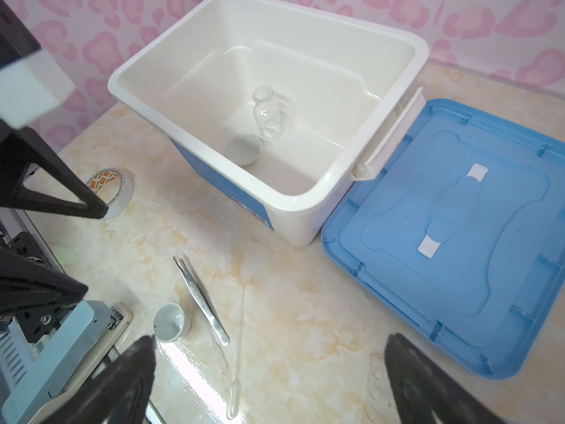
Operator: How much extra depth does point (163,14) have over point (241,86)? In inches, please. Return JSON.
Robot: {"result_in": 6.8}
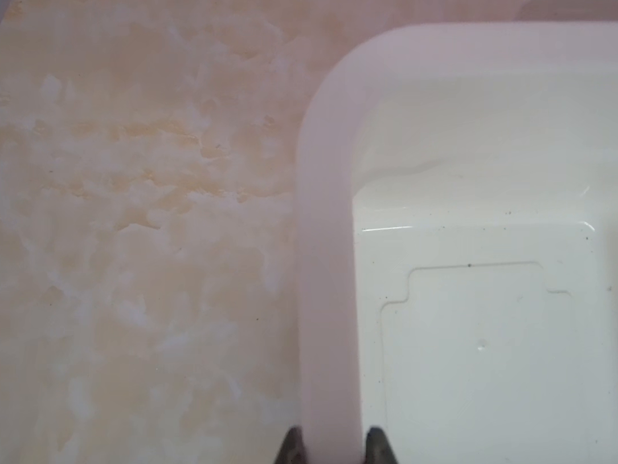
Operator: How much extra depth does point (490,337) have over point (344,198)? In inches, please. Return JSON.
Robot: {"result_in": 6.1}
